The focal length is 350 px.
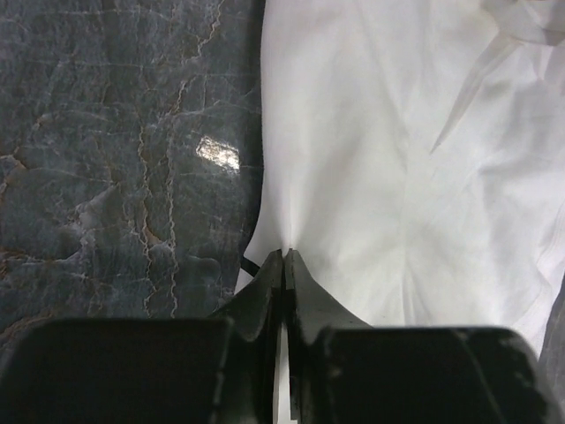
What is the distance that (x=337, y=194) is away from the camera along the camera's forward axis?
0.507ft

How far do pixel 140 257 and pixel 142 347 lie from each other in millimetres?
111

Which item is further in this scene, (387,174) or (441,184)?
(441,184)

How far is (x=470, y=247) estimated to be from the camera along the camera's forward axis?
0.202 metres

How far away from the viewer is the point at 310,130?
14.9 centimetres

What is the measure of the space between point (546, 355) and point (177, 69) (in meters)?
0.328

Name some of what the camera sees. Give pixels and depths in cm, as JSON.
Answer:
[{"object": "white t-shirt", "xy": [380, 159], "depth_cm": 16.3}]

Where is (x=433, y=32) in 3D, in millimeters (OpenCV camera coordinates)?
(74, -92, 174)

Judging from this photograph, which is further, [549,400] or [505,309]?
[505,309]

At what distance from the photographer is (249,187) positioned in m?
0.151

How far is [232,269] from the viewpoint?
0.495ft

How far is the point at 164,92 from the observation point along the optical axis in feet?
0.433

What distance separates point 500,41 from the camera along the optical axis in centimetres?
20.0

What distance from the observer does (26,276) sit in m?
0.118

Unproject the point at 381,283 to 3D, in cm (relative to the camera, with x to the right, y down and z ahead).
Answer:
(4.7, 3.5, 17.1)

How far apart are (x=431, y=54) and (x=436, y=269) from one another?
0.113 meters

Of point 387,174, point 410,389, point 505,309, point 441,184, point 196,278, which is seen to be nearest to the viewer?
point 410,389
